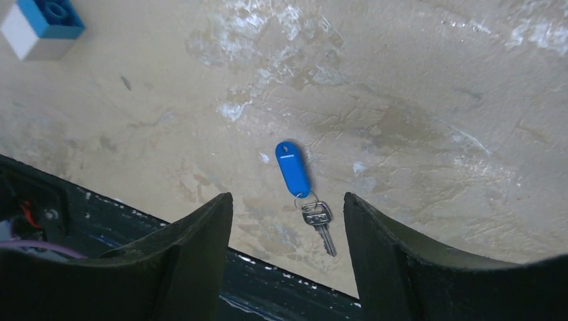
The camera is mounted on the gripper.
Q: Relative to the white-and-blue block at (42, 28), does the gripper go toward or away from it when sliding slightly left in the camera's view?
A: toward
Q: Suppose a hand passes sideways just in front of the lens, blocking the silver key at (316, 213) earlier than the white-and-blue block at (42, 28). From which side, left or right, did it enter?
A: right
